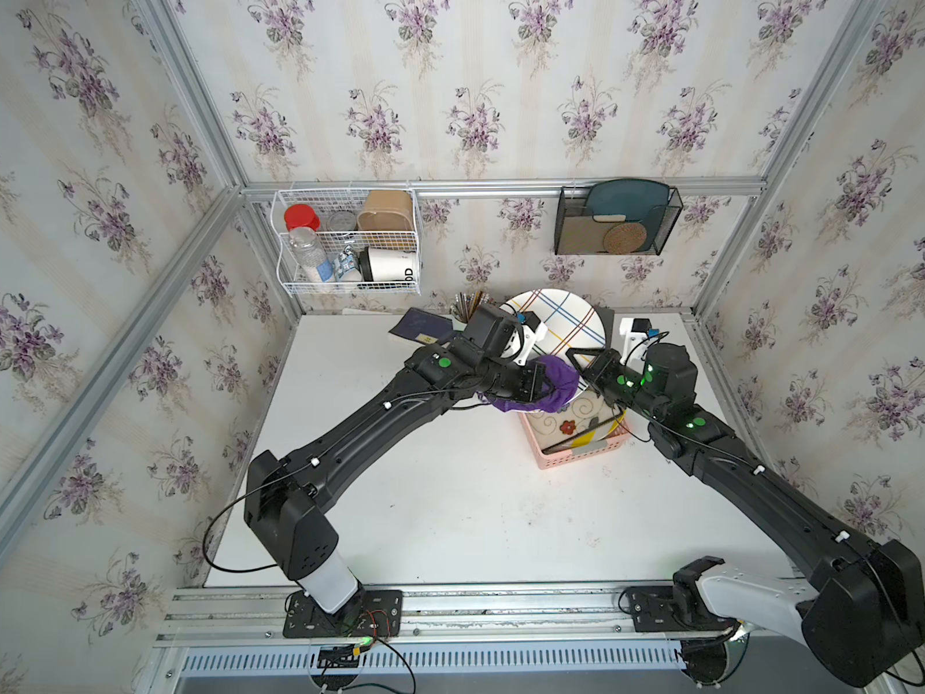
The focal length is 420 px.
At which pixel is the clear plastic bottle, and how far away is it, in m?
(302, 240), 0.868 m
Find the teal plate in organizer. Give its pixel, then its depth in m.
(645, 203), 0.964 m
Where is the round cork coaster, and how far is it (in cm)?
(622, 237), 98.7 cm
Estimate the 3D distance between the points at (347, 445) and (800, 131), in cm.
104.1
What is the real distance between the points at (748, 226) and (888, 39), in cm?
39.0
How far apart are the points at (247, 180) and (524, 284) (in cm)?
72.4
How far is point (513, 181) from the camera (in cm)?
98.6
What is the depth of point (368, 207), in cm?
91.3
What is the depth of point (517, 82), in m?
0.833
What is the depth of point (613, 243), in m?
1.002
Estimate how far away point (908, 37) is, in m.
0.678
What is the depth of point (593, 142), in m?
0.924
